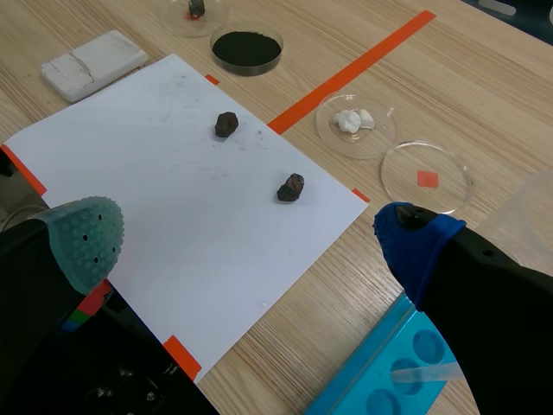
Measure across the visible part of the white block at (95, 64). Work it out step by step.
True size ≈ 10.0 cm
Endpoints: (53, 86), (135, 45)
Size in pixels = √((135 - 53)² + (86 - 45)²) = 92 px
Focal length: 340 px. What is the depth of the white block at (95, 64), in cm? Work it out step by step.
Distance from the camera = focal length · true size / size in pixels = 340 · 10.0 / 92 = 37.0 cm
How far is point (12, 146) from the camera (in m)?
0.328
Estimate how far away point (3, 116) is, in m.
0.345
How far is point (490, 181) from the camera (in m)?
0.347
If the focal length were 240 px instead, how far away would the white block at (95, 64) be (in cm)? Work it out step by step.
Distance from the camera = focal length · true size / size in pixels = 240 · 10.0 / 92 = 26.1 cm
